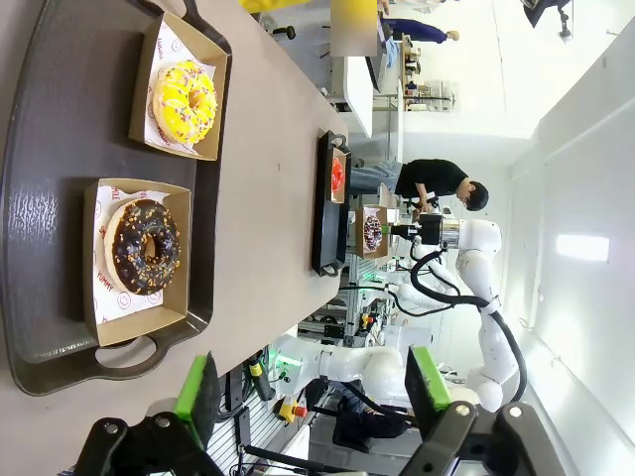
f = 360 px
Input: Between the brown tray at column 60, row 119 and the chocolate sprinkled donut at column 145, row 247, what's closest to the camera?
(a) the brown tray
(b) the chocolate sprinkled donut
Output: a
Input: Between the yellow-iced donut at column 186, row 99 and the bench at column 269, row 178, what's closest to the camera?
(a) the bench
(b) the yellow-iced donut
Output: b
Input: Between point column 52, row 59 and point column 262, row 254, what's closest to the camera?
(a) point column 262, row 254
(b) point column 52, row 59
Output: b
